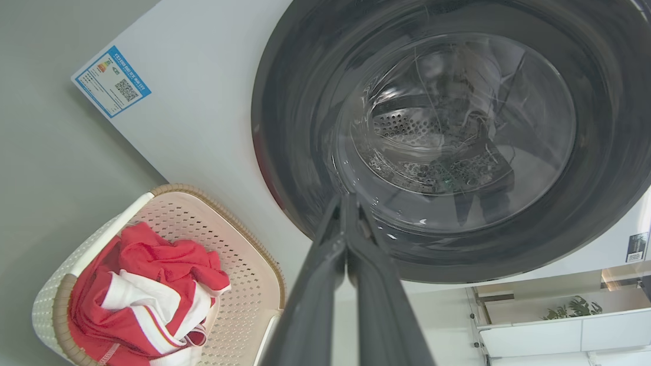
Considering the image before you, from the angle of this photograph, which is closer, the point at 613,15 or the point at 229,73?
the point at 613,15

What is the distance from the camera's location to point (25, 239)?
0.363 m

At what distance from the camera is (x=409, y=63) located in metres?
0.324

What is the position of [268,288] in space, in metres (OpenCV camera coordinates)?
(-0.098, 0.185, 0.503)

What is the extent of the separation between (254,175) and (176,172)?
0.143 meters

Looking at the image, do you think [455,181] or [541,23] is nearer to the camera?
[541,23]

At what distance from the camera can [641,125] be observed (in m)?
0.266

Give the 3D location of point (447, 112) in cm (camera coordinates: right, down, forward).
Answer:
(16.2, -9.4, 37.5)

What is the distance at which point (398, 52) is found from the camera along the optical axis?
313mm

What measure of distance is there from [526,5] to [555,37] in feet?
0.147

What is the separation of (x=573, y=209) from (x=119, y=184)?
0.686 metres

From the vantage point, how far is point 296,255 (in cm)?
52.7

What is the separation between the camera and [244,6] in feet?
1.056

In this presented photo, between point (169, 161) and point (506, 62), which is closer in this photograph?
point (506, 62)

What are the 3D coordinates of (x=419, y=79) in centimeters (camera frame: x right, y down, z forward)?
(11.3, -12.5, 34.3)

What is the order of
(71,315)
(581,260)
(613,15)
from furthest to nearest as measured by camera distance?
(581,260) > (71,315) > (613,15)

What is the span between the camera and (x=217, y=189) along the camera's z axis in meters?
0.486

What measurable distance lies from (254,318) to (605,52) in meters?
0.590

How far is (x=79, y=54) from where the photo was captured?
485 mm

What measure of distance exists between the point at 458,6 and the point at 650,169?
286 mm

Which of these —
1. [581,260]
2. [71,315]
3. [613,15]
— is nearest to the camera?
[613,15]

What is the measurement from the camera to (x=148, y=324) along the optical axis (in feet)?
1.146

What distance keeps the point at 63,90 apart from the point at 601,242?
2.822 ft
